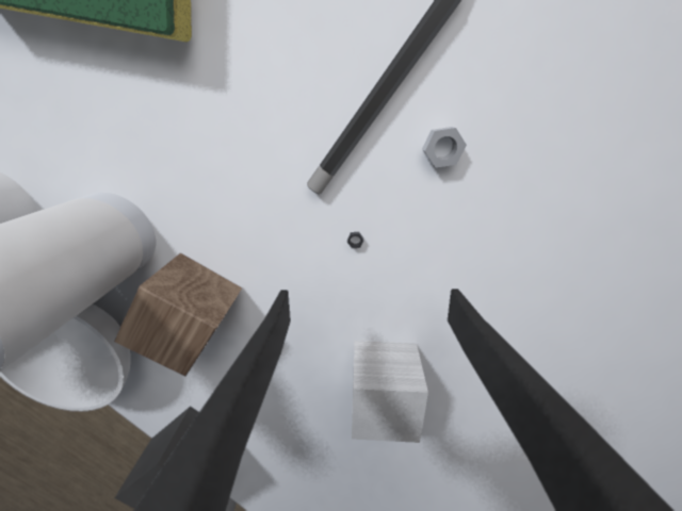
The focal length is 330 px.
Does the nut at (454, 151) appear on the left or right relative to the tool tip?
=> Right
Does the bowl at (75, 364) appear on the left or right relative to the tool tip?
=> Left
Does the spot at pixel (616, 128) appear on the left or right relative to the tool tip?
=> Right
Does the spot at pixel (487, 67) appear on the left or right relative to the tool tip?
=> Right
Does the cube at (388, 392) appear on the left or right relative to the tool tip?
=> Right
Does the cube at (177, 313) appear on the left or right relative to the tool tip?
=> Left
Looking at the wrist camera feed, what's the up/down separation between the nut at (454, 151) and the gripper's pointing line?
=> Up 67 millimeters
